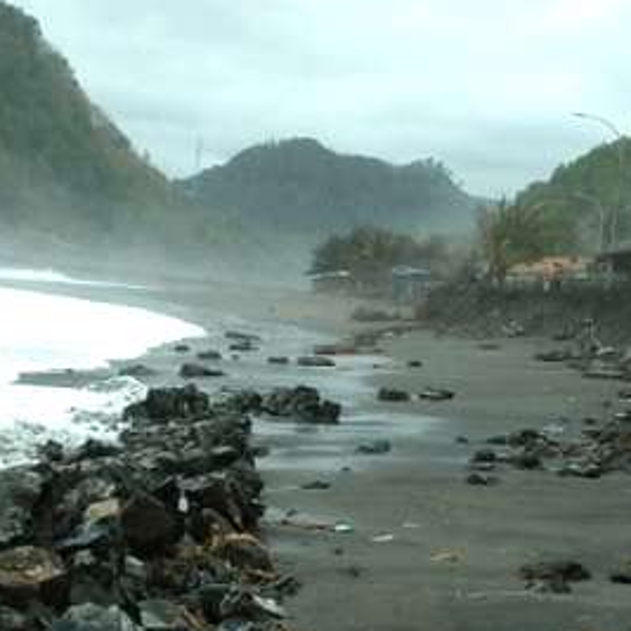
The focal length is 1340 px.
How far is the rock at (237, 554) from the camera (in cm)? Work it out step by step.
Opposite edges: (214, 540), (275, 570)
Actual size ≈ 38.1 cm
Size in the image = √((275 - 214)² + (570 - 540)²) = 68 px
Distance = focal length × actual size / size in the image = 1340 × 38.1 / 68 = 750.8 cm
